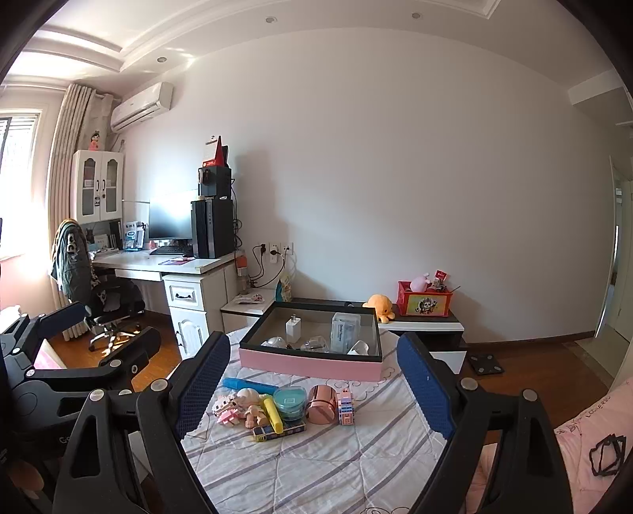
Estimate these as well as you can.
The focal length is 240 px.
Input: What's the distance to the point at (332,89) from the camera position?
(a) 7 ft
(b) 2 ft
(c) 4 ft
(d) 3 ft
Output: (c)
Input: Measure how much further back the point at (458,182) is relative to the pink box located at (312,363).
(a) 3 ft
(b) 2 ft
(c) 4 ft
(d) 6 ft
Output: (a)
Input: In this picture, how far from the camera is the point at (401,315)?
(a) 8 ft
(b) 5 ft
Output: (b)
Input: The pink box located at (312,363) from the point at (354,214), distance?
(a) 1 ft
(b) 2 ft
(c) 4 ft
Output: (c)
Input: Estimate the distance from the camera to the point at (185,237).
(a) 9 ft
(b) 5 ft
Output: (b)
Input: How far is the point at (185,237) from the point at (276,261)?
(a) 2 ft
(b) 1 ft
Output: (a)
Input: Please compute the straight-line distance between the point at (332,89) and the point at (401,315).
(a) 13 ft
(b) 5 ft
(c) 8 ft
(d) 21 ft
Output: (b)
